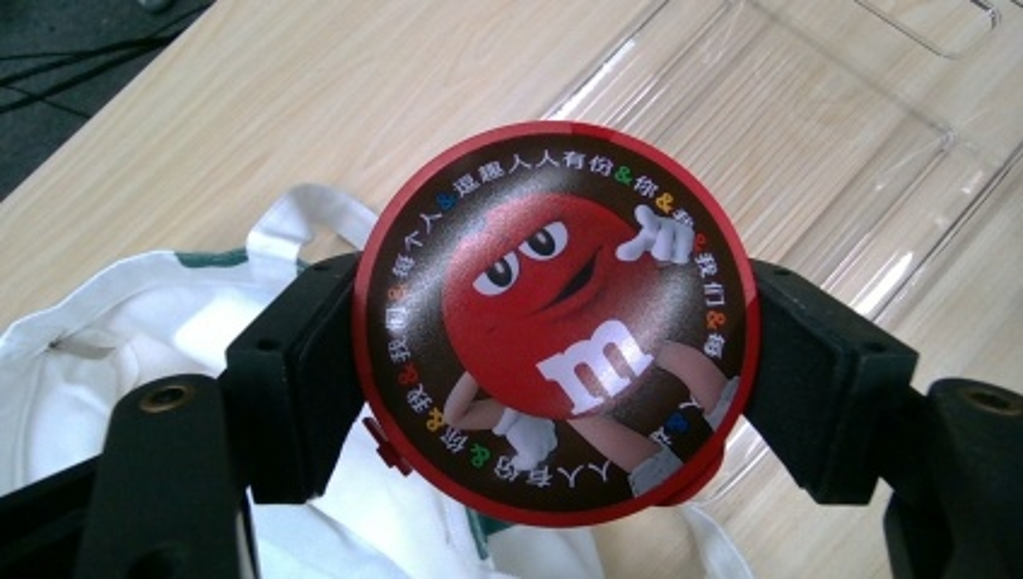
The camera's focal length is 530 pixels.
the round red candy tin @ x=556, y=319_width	7 centimetres
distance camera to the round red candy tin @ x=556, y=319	9 centimetres
